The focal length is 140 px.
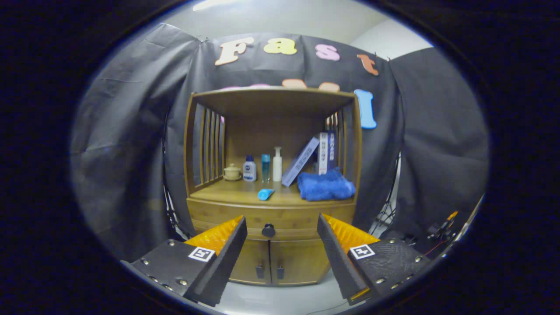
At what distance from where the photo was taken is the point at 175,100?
2.154 ft

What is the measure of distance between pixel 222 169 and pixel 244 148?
198mm

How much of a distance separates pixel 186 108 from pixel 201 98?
1.436ft

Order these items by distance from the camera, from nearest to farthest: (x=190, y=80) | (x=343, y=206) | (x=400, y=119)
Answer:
(x=343, y=206) → (x=190, y=80) → (x=400, y=119)

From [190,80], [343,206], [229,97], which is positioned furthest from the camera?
[190,80]

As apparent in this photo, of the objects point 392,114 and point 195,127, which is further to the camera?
point 392,114

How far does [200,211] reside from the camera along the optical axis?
0.38m

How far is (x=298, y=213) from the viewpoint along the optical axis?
0.39m

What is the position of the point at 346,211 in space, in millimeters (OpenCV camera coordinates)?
(199, 173, 397)

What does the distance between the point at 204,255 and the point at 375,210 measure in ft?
4.52

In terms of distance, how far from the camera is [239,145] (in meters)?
0.81

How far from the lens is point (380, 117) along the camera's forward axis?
0.87m

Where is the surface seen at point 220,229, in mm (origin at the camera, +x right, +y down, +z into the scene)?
(-56, 68, 106)

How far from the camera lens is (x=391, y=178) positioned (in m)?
0.97

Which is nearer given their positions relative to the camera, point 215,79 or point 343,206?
point 343,206

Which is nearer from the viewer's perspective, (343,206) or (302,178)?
(343,206)

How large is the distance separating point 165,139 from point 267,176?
2.293 ft

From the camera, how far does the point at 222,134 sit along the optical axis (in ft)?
2.33

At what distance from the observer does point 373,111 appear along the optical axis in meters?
0.86

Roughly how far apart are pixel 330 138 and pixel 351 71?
80.5cm

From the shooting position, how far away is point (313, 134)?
2.695 ft

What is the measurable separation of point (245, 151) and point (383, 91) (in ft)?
4.07

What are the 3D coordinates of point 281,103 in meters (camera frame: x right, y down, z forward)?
(-0.010, -0.300, 0.571)
